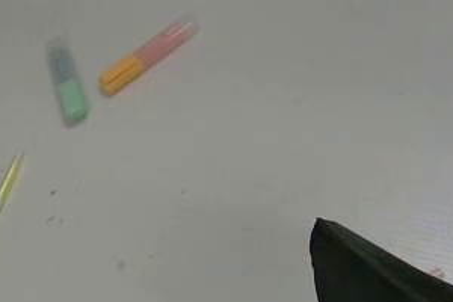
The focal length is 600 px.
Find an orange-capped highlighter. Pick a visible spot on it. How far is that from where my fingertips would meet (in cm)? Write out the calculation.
Where the fingertips would meet: at (139, 237), depth ~ 14.9 cm
Orange-capped highlighter: at (124, 71), depth ~ 59.6 cm
Ahead = object depth - fingertip depth = 59.6 - 14.9 = 44.7 cm
Right of the fingertips ~ -3.0 cm
Down from the fingertips ~ -10.7 cm
Distance = sqrt(ahead**2 + right**2 + down**2) = sqrt(44.7**2 + (-3.0)**2 + (-10.7)**2) = 46.1 cm
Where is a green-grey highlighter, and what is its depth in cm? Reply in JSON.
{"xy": [74, 106], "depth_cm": 59.7}
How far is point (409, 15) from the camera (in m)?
0.54
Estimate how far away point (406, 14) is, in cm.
54.2
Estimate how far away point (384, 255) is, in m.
0.11
